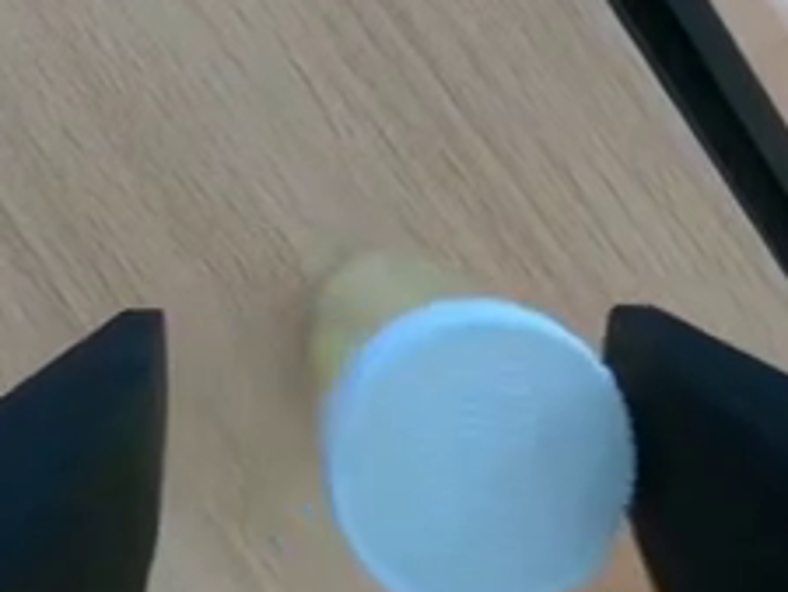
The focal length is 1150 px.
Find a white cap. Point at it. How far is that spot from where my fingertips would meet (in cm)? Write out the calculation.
Where the fingertips would meet: pixel (415, 373), depth ≈ 10.9 cm
White cap: pixel (478, 425), depth ≈ 9.6 cm
Forward = object depth − fingertip depth = 9.6 − 10.9 = -1.3 cm
Right of the fingertips ≈ 0.4 cm
Down from the fingertips ≈ 0.2 cm
Distance = √(forward² + right² + down²) = √((-1.3)² + 0.4² + 0.2²) = 1.4 cm
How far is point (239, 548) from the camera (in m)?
0.156
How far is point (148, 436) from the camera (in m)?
0.095
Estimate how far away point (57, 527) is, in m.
0.072
